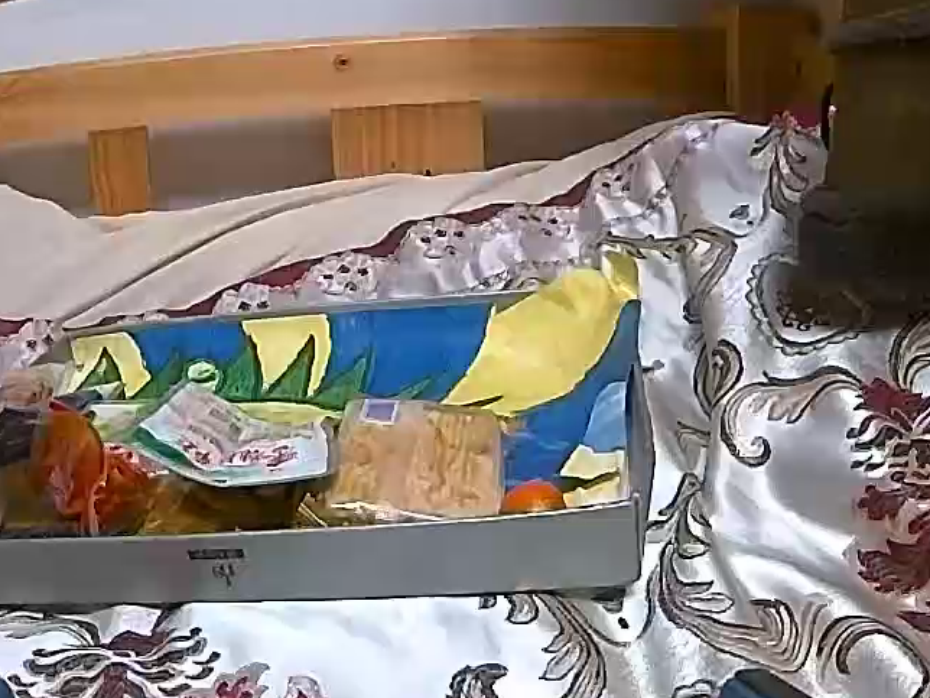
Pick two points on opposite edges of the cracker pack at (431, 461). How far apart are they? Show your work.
True span ≈ 7.1 cm
Endpoints: (335, 459), (501, 463)
Apparent span = √((501 - 335)² + (463 - 459)²) = 166 px
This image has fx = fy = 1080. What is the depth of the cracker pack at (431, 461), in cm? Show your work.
Distance = focal length · true span / apparent span = 1080 · 7.1 / 166 = 46.2 cm
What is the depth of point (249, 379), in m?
0.637
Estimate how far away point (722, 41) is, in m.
0.809
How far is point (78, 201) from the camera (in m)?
0.817
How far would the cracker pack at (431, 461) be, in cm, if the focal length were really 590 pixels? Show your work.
Distance = focal length · true span / apparent span = 590 · 7.1 / 166 = 25.2 cm
